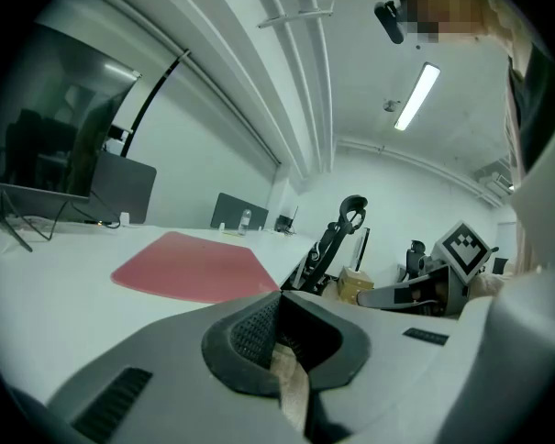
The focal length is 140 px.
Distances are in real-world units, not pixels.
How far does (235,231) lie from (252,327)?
3.364 ft

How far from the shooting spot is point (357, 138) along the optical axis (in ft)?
7.576

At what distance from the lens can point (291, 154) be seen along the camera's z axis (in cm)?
194.3

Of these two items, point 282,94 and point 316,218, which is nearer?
point 282,94

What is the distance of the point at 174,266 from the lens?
0.306m

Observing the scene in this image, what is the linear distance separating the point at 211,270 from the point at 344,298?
7.585 ft

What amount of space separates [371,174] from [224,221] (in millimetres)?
2982

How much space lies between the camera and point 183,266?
0.324 m

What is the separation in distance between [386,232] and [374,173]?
4.094 feet

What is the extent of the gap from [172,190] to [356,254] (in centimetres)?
292.5

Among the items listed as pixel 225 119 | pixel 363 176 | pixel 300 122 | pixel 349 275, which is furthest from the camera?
pixel 363 176

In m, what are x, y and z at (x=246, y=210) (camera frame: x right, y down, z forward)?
(-0.229, -0.085, 1.000)

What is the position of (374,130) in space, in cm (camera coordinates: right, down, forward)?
(198.5, -189.0, 218.3)

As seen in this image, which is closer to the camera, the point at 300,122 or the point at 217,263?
the point at 217,263

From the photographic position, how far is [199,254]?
1.426ft

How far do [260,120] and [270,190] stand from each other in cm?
104.7

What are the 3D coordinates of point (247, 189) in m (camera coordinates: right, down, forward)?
(-0.347, -0.374, 1.545)

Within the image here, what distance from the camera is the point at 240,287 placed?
32.5cm

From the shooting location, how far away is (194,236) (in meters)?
0.610

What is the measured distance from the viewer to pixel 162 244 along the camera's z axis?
395mm

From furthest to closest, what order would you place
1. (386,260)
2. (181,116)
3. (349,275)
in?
(386,260) > (349,275) > (181,116)

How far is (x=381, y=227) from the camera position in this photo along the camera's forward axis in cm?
235.7

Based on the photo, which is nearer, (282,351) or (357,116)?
(282,351)
